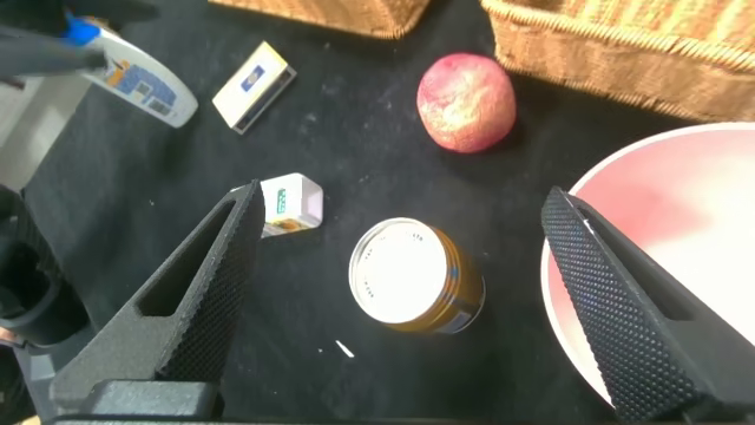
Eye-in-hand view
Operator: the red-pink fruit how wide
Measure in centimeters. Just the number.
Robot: 6.5
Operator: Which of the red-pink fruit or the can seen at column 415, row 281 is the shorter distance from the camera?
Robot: can
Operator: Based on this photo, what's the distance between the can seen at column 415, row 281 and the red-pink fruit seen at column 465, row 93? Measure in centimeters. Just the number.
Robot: 13.6
